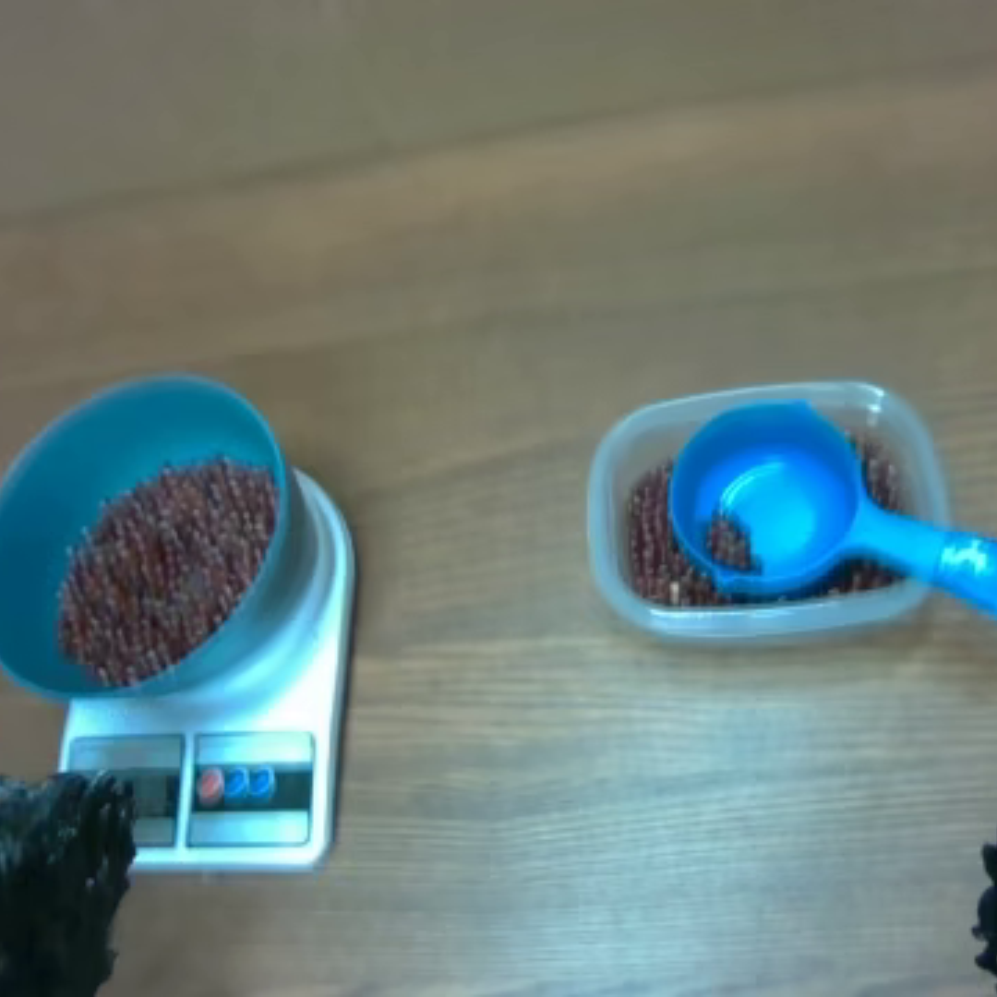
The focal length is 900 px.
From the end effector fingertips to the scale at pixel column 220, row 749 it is forty-two centimetres.
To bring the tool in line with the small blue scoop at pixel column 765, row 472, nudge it right.
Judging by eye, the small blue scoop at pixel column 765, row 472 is forty-six centimetres from the camera.
